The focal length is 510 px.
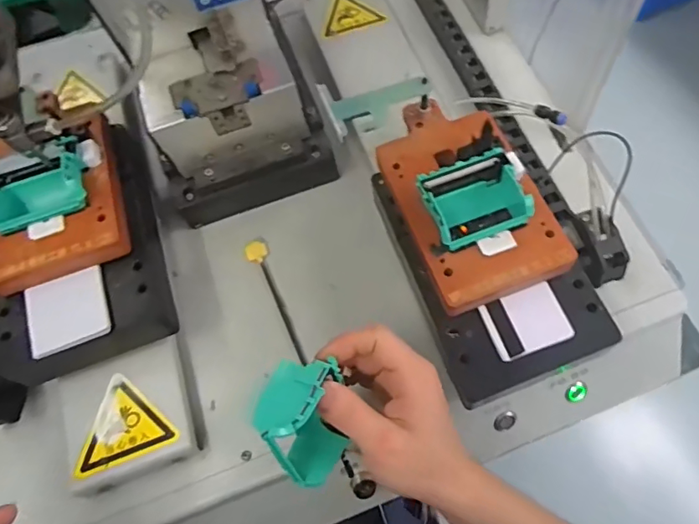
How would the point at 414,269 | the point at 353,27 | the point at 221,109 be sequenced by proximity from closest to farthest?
1. the point at 414,269
2. the point at 221,109
3. the point at 353,27

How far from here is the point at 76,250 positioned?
0.395 m

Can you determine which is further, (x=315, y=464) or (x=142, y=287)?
(x=142, y=287)

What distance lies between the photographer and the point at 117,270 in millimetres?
410

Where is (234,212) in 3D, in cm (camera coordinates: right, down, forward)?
(-10.7, -4.8, 50.2)

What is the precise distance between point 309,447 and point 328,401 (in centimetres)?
4.9

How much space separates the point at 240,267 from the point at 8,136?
190 mm

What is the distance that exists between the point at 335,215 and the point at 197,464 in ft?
0.787

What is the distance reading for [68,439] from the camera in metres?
0.417

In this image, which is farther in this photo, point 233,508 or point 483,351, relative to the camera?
point 233,508

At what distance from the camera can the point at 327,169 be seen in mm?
489

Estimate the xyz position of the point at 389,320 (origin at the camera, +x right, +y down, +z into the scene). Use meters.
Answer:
(0.036, 0.051, 0.441)

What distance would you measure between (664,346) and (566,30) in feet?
1.290

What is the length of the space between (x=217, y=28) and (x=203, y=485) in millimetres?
362

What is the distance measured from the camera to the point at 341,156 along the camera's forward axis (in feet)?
1.692

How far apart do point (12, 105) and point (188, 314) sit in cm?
19.5

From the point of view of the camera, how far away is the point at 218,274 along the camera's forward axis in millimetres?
475

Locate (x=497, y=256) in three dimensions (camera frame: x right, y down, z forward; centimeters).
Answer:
(10.5, -0.4, 35.0)

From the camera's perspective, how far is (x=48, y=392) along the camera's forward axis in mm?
445

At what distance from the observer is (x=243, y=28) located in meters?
0.445

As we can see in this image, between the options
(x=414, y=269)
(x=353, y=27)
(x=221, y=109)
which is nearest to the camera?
(x=414, y=269)

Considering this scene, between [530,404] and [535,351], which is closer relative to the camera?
[535,351]

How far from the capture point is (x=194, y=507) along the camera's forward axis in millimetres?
407
